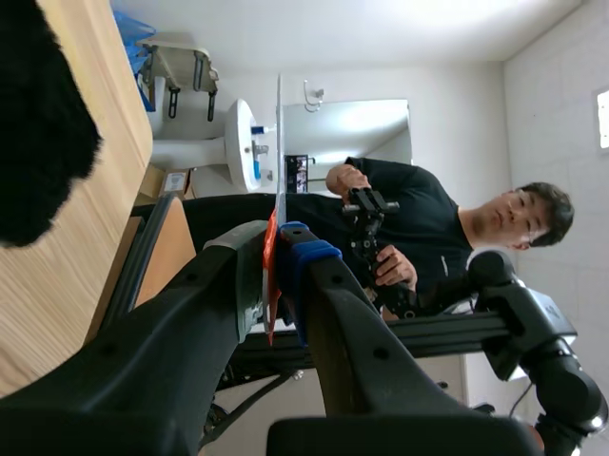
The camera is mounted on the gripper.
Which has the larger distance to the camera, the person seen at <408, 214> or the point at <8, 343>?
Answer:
person seen at <408, 214>
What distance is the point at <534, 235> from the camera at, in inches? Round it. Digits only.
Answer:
38
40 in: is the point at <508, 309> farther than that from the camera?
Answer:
no
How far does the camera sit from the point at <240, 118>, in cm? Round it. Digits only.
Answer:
201
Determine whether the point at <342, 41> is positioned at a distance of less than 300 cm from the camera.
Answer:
yes
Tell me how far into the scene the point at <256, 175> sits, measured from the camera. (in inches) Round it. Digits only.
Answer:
90
